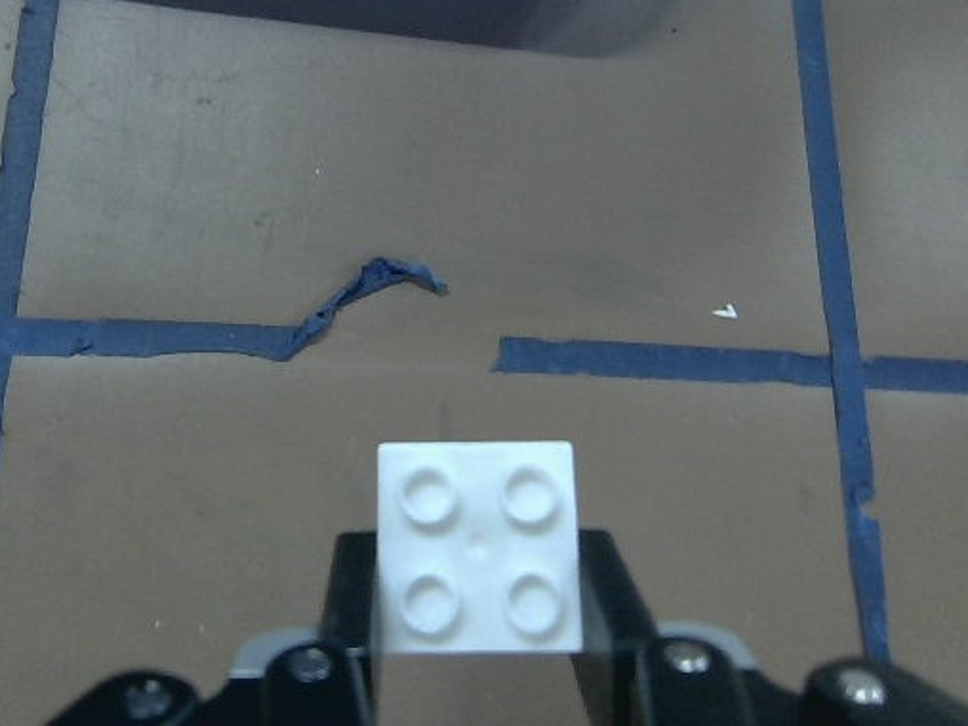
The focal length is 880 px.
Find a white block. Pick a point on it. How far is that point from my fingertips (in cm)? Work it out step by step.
Where the fingertips would meet: at (475, 594), depth ≈ 16.0 cm
White block: at (477, 517), depth ≈ 13.8 cm
Forward = object depth - fingertip depth = 13.8 - 16.0 = -2.2 cm
Right of the fingertips ≈ -0.1 cm
Down from the fingertips ≈ -2.0 cm
Distance = √(forward² + right² + down²) = √((-2.2)² + (-0.1)² + (-2.0)²) = 3.0 cm
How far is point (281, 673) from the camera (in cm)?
11.1
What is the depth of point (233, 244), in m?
0.246
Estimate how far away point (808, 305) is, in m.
0.263
